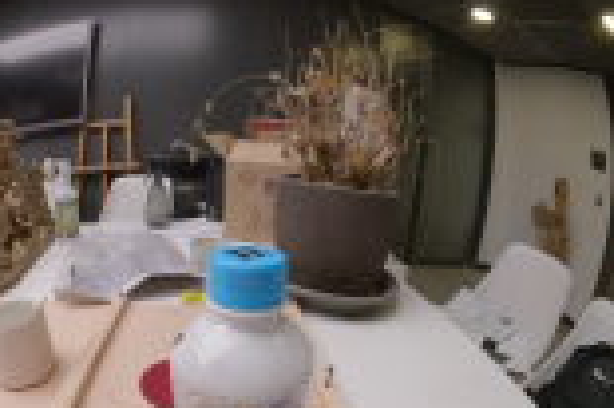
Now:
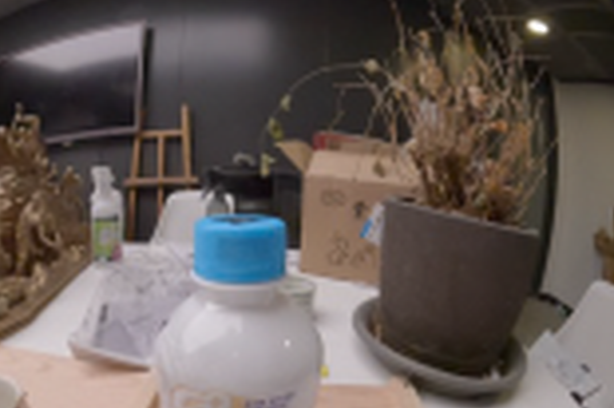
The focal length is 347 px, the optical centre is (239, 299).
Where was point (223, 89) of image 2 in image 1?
[164, 79]
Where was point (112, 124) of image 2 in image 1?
[61, 116]
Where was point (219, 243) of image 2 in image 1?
moved
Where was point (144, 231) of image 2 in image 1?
[90, 212]
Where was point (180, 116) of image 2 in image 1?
[123, 107]
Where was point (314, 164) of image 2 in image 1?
[234, 151]
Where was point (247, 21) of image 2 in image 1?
[189, 15]
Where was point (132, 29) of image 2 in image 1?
[81, 25]
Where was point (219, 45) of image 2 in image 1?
[162, 38]
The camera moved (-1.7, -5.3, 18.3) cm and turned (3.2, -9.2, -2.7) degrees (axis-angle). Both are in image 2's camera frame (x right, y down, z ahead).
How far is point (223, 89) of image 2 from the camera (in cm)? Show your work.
Match in image 1: (164, 79)
Lens distortion: too large to triangulate
Depth ≈ 206.8 cm
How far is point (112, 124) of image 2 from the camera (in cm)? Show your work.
Match in image 1: (61, 116)
Lens distortion: too large to triangulate
Depth ≈ 209.0 cm
